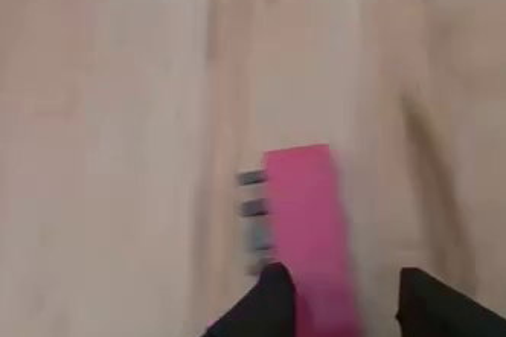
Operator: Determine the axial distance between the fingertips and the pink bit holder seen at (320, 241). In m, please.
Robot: Something like 0.015 meters.
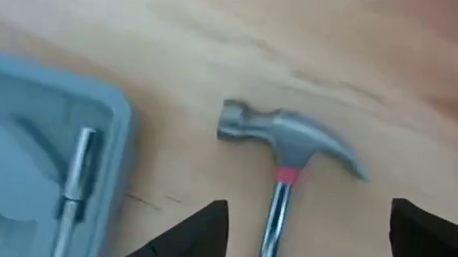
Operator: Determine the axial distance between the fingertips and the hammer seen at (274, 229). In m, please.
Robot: Something like 0.046 meters.
